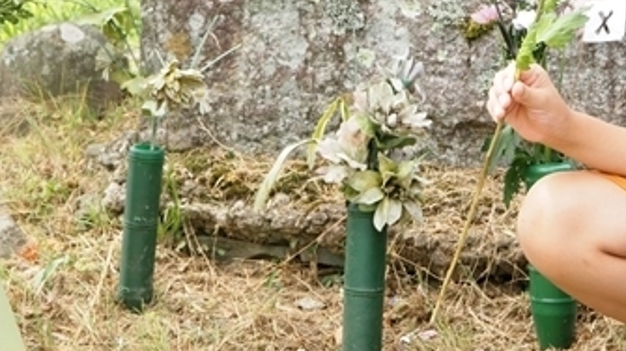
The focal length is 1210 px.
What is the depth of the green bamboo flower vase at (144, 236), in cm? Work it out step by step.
Opposite edges: (147, 142), (133, 309)
Real span ≈ 34.7 cm
Span in the image = sqrt((147 - 133)^2 + (309 - 142)^2) = 168 px
Depth = focal length * real span / span in the image = 1210 * 34.7 / 168 = 249.9 cm
